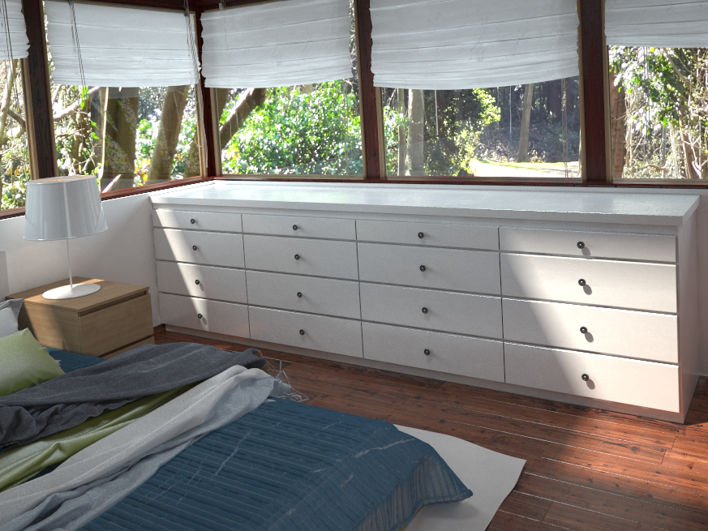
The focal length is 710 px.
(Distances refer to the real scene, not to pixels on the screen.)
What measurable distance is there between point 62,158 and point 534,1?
2.80 meters

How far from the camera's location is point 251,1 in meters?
4.59

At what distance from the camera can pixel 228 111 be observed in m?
4.91

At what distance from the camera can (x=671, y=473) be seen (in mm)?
2727

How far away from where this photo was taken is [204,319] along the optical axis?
444 centimetres

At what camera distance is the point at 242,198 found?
4133 millimetres

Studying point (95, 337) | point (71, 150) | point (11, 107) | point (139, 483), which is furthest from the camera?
point (71, 150)

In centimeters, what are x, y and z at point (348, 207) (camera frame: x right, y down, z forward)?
(-3, -30, 369)

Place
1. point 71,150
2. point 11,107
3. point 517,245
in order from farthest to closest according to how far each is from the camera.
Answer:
point 71,150
point 11,107
point 517,245

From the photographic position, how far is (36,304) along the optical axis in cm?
357

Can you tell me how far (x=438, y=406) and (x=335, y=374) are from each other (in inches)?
25.7

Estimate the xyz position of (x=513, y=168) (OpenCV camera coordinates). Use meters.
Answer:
(0.89, -0.54, 3.90)

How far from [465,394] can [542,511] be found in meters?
0.97

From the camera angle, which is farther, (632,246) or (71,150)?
(71,150)

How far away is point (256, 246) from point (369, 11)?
156 centimetres

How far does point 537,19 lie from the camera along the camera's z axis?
355cm

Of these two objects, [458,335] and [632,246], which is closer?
[632,246]

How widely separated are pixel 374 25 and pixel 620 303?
6.98 feet

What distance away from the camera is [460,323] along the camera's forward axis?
11.5 ft

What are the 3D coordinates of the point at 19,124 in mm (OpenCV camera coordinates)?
(-1845, -772, 3825)

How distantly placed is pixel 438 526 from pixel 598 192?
1878 mm

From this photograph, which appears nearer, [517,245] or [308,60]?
[517,245]

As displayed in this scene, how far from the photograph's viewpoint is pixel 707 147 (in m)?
3.36
